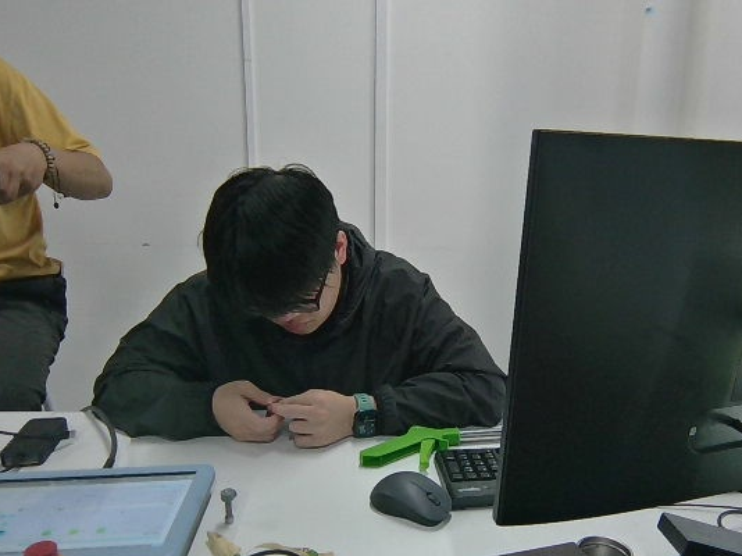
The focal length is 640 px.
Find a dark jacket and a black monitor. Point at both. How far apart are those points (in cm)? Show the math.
Dark jacket: at (295, 346), depth ≈ 109.7 cm
Black monitor: at (663, 320), depth ≈ 51.2 cm
Offset in the image plane ≈ 42.8 cm
Depth offset = 109.7 - 51.2 = 58.5 cm
Straight-line distance = √(offset in the image plane² + depth offset²) = √(42.8² + 58.5²) = 72.5 cm
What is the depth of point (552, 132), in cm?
43.5
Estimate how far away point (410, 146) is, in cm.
219.3
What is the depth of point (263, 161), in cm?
215.5
